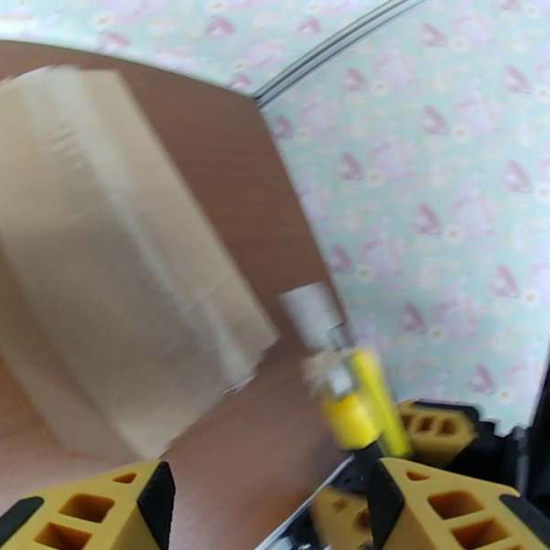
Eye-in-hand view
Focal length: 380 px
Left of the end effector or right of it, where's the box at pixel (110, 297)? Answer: left
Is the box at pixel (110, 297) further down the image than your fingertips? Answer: no
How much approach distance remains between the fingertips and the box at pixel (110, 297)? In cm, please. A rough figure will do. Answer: 10
